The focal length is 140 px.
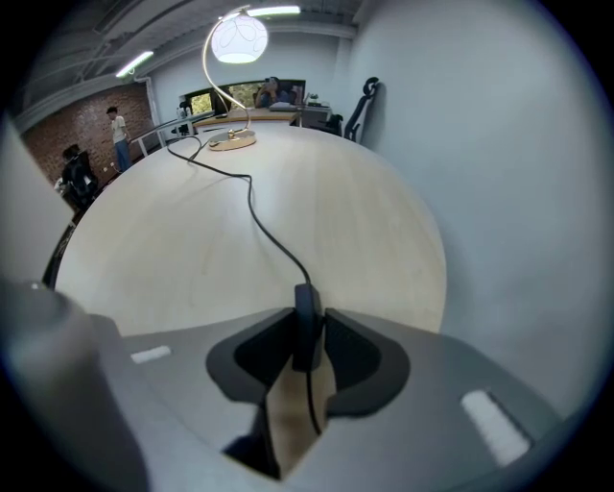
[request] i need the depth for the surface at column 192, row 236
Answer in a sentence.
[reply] The depth is 5.7 inches.
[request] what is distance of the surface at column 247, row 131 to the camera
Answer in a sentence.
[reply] I'd estimate 14.2 inches.
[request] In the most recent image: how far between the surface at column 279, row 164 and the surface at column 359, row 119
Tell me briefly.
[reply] Estimated: 72.9 inches.
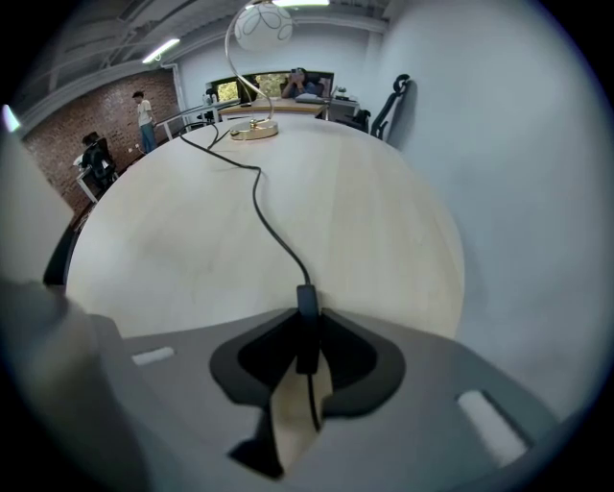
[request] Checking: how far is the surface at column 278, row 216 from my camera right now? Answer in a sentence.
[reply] I'd say 6.6 inches.
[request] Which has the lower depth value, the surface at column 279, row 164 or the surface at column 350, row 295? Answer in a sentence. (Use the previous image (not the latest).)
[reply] The surface at column 350, row 295 is the nearer one.
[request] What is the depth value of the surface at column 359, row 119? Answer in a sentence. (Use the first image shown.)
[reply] Its depth is about 55.1 inches.
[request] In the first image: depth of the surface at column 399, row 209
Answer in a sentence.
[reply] It's 8.6 inches away.
